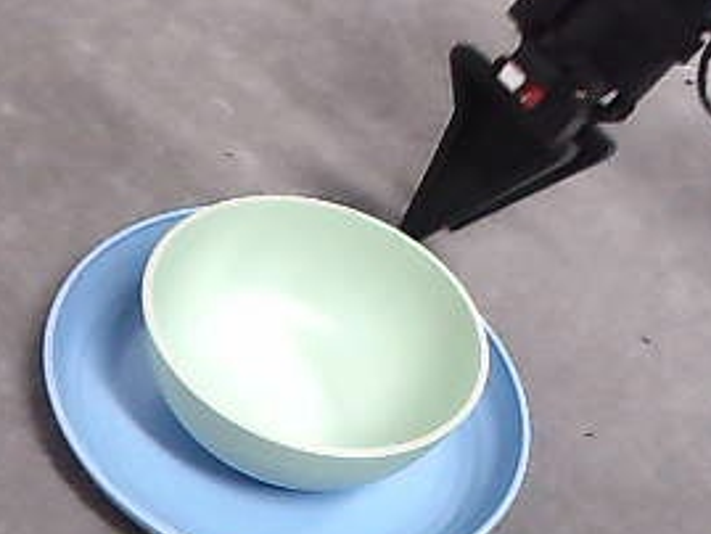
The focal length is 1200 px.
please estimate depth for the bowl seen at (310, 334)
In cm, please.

The bowl seen at (310, 334) sits about 52.2 centimeters away.

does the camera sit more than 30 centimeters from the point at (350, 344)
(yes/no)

yes

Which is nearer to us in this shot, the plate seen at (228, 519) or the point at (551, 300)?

The plate seen at (228, 519) is nearer the lens.

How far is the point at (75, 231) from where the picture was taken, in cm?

It's about 54.7 centimeters away.

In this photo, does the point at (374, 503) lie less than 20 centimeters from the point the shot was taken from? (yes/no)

no

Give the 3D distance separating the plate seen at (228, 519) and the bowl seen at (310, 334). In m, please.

My estimate is 0.106 meters.

